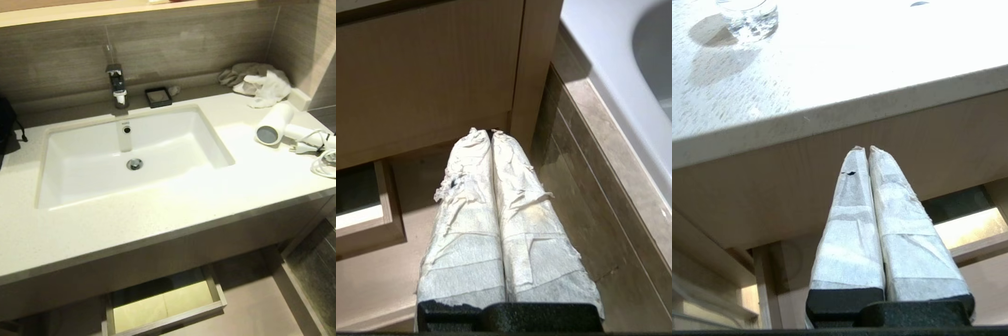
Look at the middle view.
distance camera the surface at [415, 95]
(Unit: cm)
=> 55.3cm
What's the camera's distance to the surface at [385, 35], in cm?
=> 42.8cm
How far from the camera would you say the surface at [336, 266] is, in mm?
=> 756mm
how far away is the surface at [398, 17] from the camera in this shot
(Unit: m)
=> 0.413m
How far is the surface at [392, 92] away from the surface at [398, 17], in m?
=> 0.141m
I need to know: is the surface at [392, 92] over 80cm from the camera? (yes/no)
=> no
